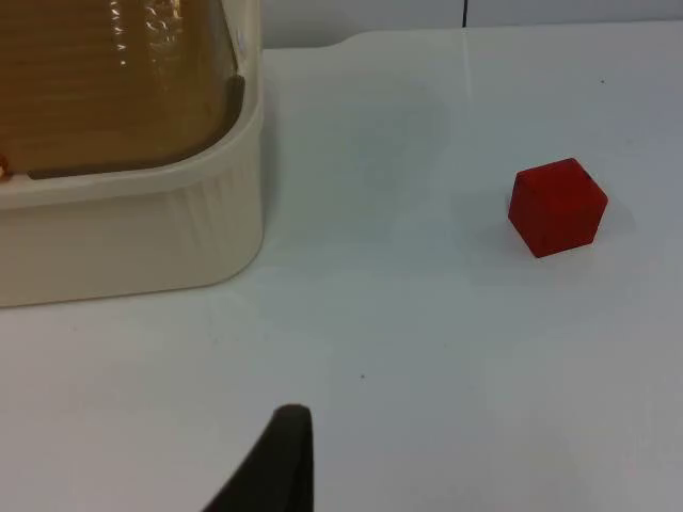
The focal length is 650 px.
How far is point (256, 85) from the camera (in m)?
0.454
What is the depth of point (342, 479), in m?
0.400
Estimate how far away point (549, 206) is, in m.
0.479
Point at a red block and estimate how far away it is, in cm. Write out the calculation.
Location: (557, 206)
Opposite edges: (509, 220), (604, 193)
Size in pixels = sqrt((604 - 509)**2 + (220 - 193)**2) = 99 px
Physical size ~ 7.6 cm
Distance from the camera = focal length * physical size / size in pixels = 650 * 7.6 / 99 = 49.9 cm
